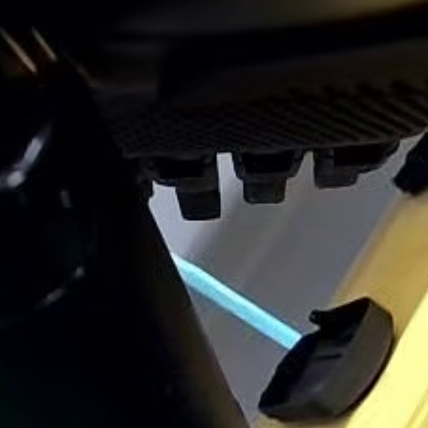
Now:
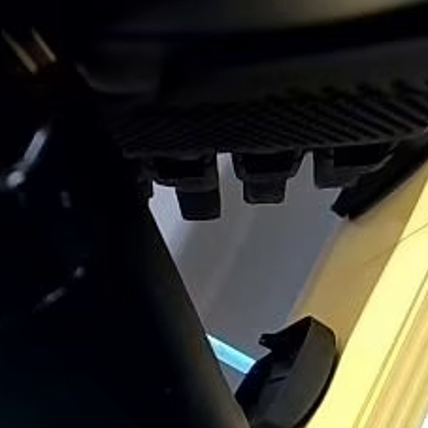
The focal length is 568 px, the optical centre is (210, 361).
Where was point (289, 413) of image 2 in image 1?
[342, 395]
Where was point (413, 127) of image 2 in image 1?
on the gripper
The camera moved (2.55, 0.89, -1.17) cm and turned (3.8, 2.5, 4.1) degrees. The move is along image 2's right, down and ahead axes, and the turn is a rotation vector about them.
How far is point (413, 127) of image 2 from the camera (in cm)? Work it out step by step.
In image 1: it moves with the camera, so can't triangulate
Depth ≈ 6.3 cm
